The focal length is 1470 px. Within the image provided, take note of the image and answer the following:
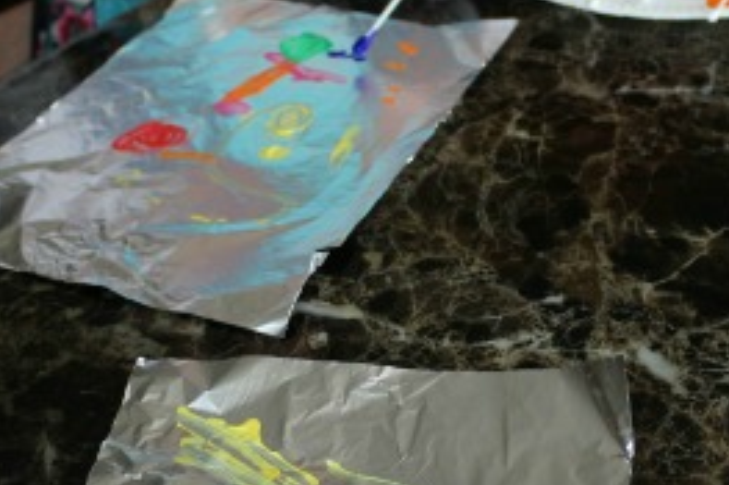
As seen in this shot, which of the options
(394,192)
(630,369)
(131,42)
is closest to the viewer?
(630,369)

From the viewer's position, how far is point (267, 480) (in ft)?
2.01

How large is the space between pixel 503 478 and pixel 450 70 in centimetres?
36

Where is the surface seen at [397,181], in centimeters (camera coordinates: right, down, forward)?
(2, -3, 81)

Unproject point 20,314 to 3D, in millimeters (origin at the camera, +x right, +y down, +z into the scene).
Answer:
(-169, 36, 728)

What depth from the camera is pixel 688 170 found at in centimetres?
80

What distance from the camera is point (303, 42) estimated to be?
933 mm

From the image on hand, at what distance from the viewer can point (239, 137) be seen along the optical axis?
85cm

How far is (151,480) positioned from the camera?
0.62m

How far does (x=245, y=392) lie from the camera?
2.17ft

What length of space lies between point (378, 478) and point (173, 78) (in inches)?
14.7

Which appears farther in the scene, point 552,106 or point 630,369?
point 552,106

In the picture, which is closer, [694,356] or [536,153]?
[694,356]

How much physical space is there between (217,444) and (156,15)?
43 centimetres

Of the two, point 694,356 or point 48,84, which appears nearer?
point 694,356

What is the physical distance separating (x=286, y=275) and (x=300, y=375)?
79mm

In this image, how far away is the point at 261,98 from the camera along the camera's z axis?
2.88 ft

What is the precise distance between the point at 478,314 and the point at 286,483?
0.15m

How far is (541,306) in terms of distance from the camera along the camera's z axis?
0.71 m

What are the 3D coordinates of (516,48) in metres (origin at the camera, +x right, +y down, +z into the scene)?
(0.10, -0.12, 0.93)

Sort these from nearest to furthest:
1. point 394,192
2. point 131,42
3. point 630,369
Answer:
point 630,369
point 394,192
point 131,42

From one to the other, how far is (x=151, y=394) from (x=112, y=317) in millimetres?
69

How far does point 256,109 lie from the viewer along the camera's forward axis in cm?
87
